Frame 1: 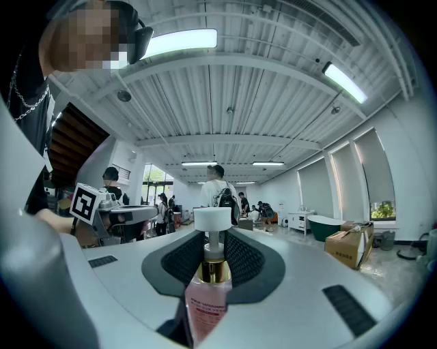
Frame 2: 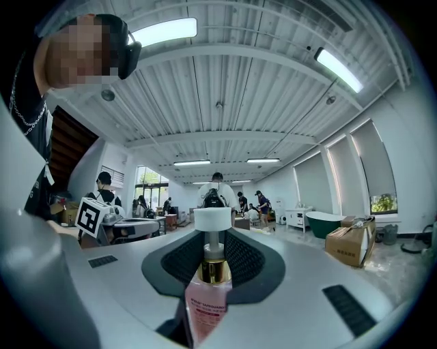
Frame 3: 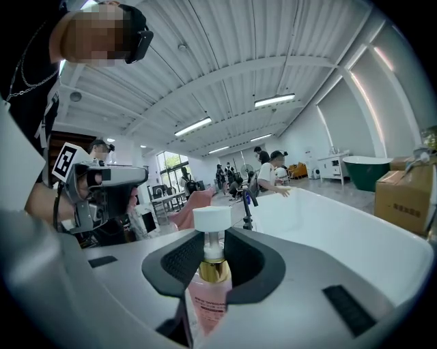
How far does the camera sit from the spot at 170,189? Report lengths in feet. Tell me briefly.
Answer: It's 12.2 ft away.
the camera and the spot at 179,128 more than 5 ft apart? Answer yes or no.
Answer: yes
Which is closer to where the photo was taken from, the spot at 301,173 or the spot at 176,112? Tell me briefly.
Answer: I'd say the spot at 176,112.
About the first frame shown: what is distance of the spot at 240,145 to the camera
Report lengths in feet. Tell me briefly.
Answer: That's 9.6 ft.
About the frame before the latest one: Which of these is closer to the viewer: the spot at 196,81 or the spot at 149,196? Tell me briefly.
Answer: The spot at 196,81 is nearer the lens.
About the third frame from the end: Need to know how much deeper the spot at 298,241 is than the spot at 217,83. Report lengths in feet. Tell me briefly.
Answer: Just about 3.6 ft.
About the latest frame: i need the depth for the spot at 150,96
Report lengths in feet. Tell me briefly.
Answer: Approximately 5.2 ft.
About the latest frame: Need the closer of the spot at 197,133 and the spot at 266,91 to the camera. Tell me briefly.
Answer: It looks like the spot at 266,91 is nearer.
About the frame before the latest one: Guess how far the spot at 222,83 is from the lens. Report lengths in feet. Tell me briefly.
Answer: Looks like 3.9 ft.
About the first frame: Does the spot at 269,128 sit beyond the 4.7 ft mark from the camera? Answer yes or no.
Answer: yes
